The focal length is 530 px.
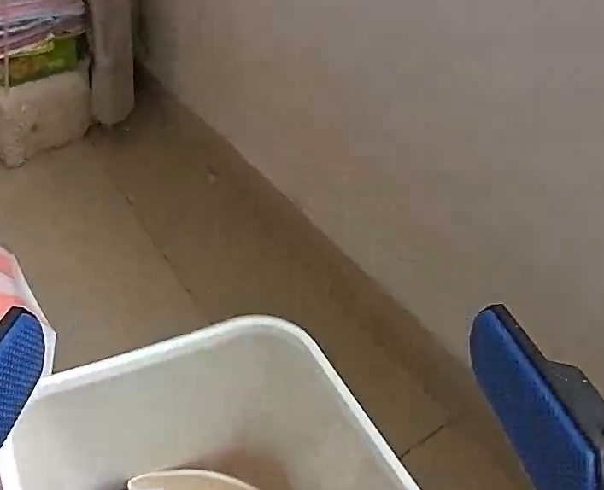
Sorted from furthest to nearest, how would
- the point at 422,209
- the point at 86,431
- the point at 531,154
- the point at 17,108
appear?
the point at 17,108 → the point at 422,209 → the point at 531,154 → the point at 86,431

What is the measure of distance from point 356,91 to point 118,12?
1.767ft

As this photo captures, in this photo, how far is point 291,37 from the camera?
62.7 centimetres

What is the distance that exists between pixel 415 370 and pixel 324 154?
0.30 m

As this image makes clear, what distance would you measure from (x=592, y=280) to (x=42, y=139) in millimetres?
933

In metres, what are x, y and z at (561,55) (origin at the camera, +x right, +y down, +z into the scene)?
(0.210, -0.142, 0.361)

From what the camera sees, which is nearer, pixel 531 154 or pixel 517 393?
pixel 517 393

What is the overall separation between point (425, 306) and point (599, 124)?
309mm

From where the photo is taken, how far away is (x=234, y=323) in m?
0.37

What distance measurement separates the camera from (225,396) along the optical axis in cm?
40.5

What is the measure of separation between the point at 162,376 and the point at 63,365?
339 mm

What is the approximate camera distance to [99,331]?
0.67m

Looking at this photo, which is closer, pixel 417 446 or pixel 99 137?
pixel 417 446

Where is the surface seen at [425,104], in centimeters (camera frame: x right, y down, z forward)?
(12.5, -13.7, 50.1)

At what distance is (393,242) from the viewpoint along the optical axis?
24.25 inches

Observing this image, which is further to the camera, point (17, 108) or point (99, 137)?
point (99, 137)

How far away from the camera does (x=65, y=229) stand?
80.5cm

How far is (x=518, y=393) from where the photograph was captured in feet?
0.29

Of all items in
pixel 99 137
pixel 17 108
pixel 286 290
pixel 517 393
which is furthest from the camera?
pixel 99 137

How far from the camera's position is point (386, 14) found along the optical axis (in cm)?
49.1

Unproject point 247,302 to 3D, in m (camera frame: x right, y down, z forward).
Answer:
(-0.075, 0.081, 0.731)

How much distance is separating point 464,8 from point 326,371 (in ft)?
1.07

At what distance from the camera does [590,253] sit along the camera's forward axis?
1.331ft
